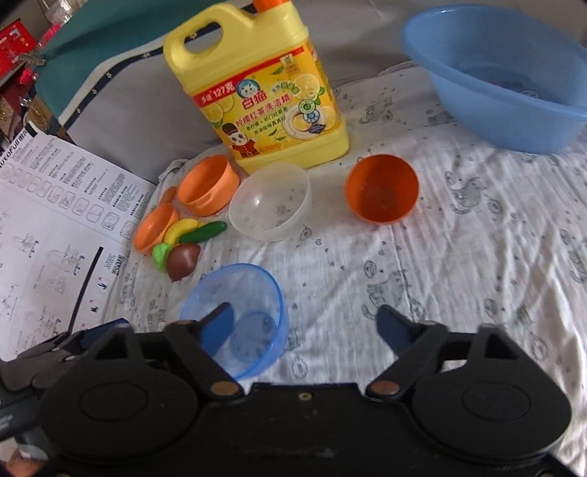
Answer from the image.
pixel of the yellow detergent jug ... x=265, y=91
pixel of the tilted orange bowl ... x=382, y=189
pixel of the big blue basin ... x=506, y=81
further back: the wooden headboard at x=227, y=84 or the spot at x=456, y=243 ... No wooden headboard in view.
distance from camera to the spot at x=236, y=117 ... 277 mm.
